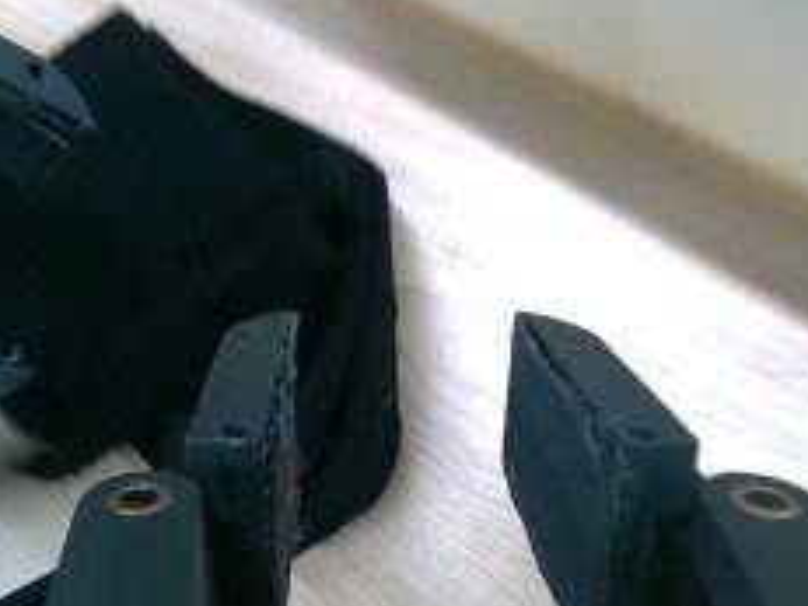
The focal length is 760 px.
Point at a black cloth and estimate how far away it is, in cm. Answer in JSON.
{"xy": [208, 218], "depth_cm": 17.2}
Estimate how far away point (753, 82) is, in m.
0.131
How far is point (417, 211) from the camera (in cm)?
17.5
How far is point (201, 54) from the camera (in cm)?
21.0
